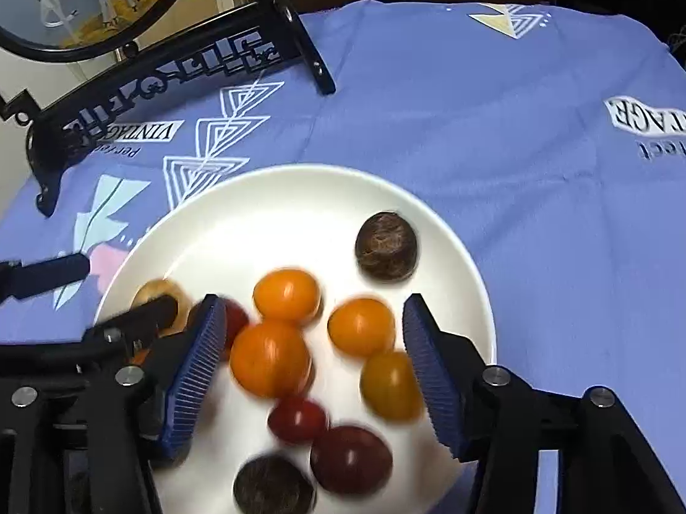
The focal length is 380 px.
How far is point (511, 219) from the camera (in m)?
0.233
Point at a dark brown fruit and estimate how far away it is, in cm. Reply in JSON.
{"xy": [386, 252], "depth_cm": 21.5}
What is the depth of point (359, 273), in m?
0.237
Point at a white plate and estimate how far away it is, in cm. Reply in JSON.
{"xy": [300, 215], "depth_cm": 26.9}
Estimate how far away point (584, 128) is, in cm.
25.2
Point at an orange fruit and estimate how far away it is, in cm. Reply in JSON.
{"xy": [270, 355], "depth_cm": 18.2}
